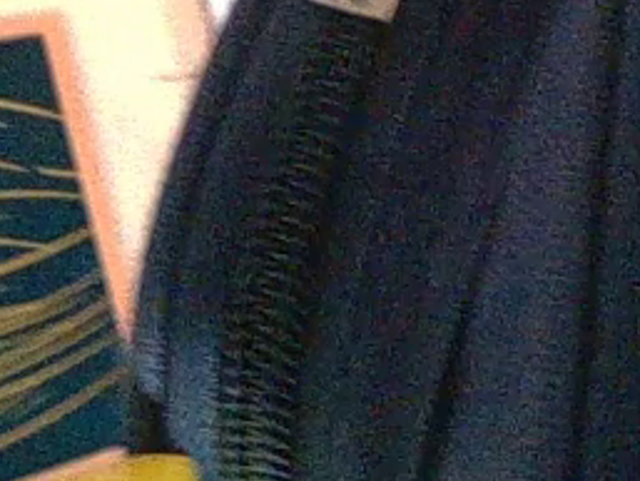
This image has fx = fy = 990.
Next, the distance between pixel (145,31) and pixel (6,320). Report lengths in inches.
9.3 inches
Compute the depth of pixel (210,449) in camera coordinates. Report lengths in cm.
10.4 centimetres
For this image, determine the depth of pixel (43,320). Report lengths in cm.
73.4 centimetres
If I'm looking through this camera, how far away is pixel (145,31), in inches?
30.7 inches
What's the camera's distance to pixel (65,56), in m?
0.759 metres
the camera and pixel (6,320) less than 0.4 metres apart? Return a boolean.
False
